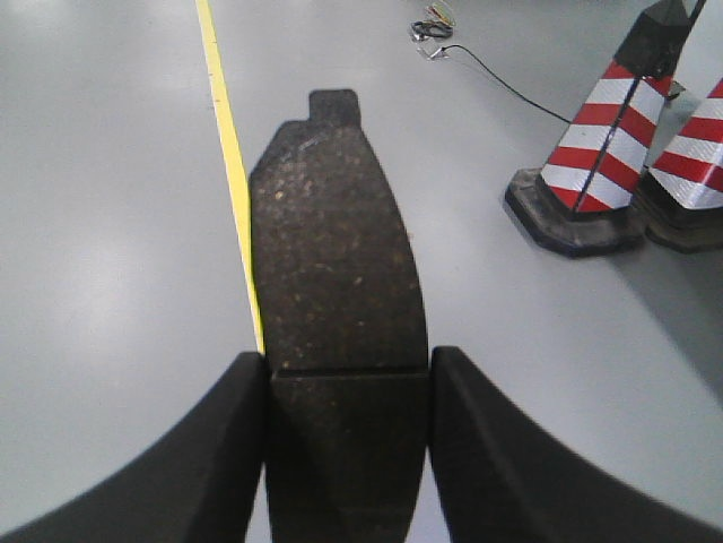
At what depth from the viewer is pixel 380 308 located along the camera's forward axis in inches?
4.21

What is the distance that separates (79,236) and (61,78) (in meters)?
0.75

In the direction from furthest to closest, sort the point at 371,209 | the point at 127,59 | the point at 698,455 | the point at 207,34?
the point at 207,34
the point at 127,59
the point at 698,455
the point at 371,209

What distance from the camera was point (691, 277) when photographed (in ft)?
6.62

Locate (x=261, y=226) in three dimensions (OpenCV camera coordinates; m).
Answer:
(-0.016, -0.004, 0.105)

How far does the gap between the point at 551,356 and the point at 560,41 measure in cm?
226.6

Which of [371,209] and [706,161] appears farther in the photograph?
[706,161]

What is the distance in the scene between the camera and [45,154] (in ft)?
5.74

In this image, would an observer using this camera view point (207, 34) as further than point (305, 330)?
Yes

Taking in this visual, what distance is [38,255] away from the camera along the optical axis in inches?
58.63

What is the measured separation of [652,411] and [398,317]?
4.442 ft

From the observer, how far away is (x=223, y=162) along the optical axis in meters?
2.08

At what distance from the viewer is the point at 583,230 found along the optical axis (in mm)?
1916

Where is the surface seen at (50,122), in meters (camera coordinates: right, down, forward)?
(-0.961, -0.401, 1.816)

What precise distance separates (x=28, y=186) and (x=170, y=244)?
715 mm

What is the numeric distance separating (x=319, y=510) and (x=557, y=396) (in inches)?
50.64

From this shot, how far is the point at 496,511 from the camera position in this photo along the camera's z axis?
0.258ft

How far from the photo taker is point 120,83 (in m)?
1.92

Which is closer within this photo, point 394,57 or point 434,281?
point 434,281

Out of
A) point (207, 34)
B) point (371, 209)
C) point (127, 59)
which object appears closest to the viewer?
point (371, 209)

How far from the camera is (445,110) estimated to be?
2.09m

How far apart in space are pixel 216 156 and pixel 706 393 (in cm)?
163.6

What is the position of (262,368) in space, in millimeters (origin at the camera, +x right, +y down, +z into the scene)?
(-17, 24, 109)
